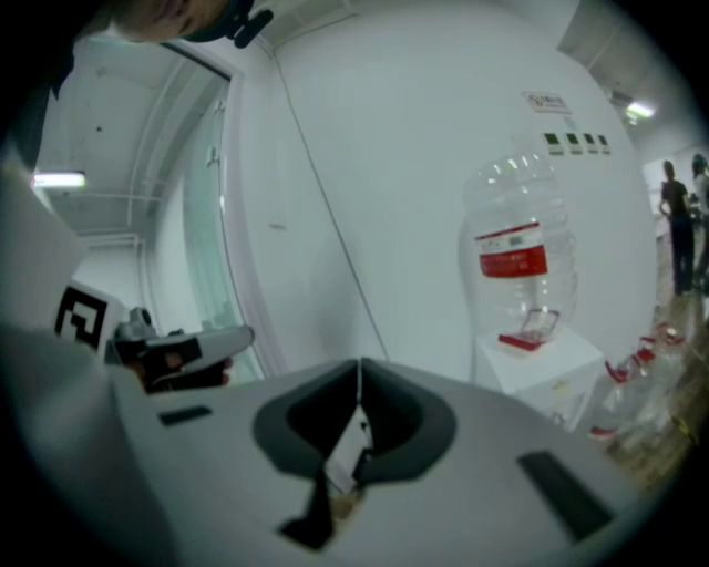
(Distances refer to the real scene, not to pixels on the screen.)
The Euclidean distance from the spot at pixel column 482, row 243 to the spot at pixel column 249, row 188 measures 77.6 cm.
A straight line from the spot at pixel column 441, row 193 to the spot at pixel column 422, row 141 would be 20.7 cm long.
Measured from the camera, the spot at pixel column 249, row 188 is 52.9 cm away.
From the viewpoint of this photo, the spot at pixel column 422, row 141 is 46.0 cm away.
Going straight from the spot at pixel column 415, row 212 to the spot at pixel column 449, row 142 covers 28.6 cm.
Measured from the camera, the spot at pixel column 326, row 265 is 65.2 cm away.
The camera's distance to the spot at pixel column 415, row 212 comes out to 51.3 cm.
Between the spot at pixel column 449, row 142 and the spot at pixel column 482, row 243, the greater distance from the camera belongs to the spot at pixel column 449, row 142.
